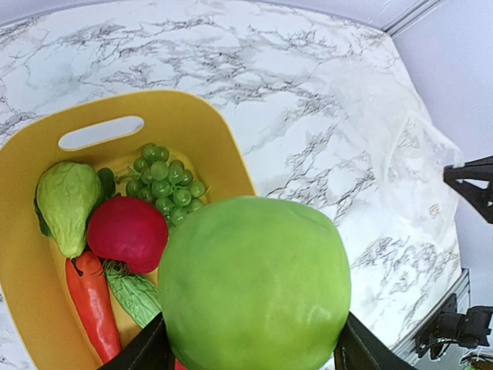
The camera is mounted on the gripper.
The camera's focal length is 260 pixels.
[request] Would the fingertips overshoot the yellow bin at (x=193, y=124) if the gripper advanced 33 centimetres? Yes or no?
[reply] yes
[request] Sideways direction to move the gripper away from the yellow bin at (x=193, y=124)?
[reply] right
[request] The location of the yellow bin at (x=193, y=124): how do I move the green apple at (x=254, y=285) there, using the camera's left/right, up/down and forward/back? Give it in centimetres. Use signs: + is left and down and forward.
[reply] [5, -9, 16]
